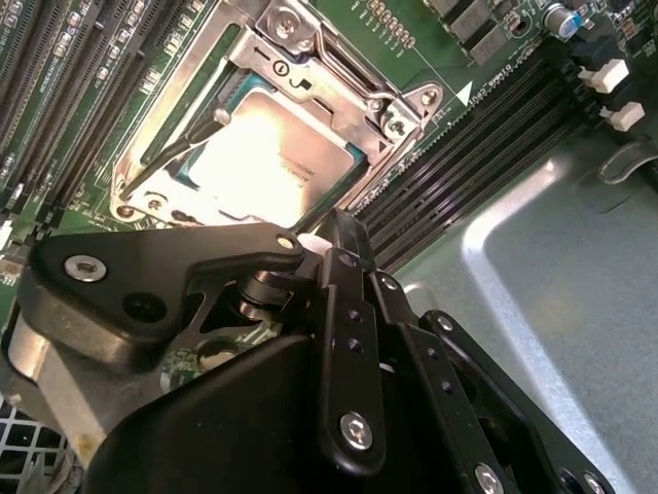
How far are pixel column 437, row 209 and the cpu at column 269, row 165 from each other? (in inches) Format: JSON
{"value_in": 2.9}
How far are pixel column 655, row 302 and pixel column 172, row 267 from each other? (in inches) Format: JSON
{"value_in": 5.5}
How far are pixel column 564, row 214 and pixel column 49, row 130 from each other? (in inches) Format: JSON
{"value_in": 6.9}
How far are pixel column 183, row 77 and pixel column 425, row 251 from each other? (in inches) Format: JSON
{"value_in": 4.8}
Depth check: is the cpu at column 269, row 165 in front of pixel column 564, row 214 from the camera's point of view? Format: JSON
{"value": true}
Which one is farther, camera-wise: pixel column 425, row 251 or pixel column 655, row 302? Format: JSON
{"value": "pixel column 425, row 251"}
